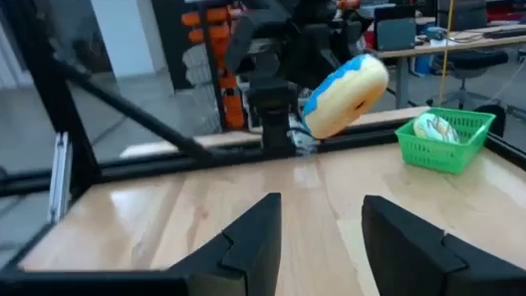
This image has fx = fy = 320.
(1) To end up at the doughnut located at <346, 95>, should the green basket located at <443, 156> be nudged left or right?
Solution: left
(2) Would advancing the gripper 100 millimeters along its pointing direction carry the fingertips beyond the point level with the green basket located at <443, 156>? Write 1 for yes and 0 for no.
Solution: 0
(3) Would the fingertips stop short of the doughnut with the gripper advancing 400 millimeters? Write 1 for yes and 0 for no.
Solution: 0
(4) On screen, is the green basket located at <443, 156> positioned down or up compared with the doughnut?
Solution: down
